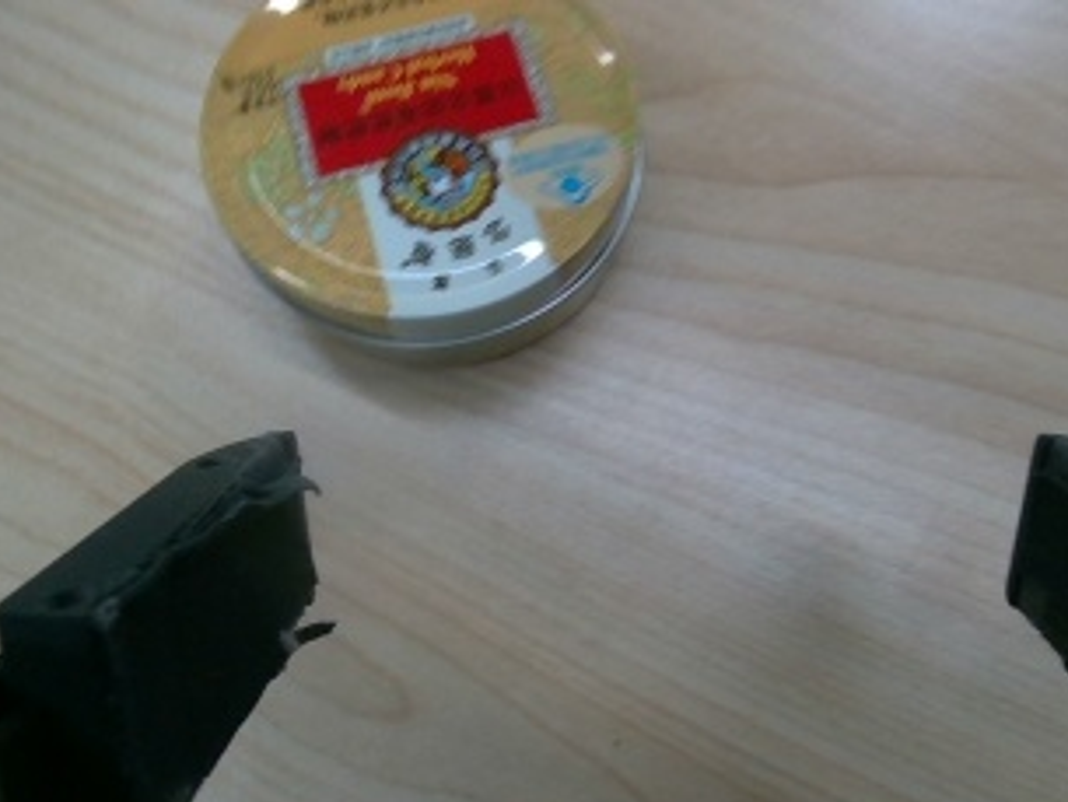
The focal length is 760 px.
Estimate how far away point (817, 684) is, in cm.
12.1
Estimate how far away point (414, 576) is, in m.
0.125
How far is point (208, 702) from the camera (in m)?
0.067
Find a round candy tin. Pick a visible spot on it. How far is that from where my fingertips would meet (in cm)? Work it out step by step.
Where the fingertips would meet: pixel (657, 464), depth ≈ 11.2 cm
Round candy tin: pixel (421, 131), depth ≈ 11.9 cm
Ahead = object depth - fingertip depth = 11.9 - 11.2 = 0.7 cm
Right of the fingertips ≈ -3.6 cm
Down from the fingertips ≈ -5.2 cm
Total distance = sqrt(ahead^2 + right^2 + down^2) = sqrt(0.7^2 + (-3.6)^2 + (-5.2)^2) = 6.4 cm
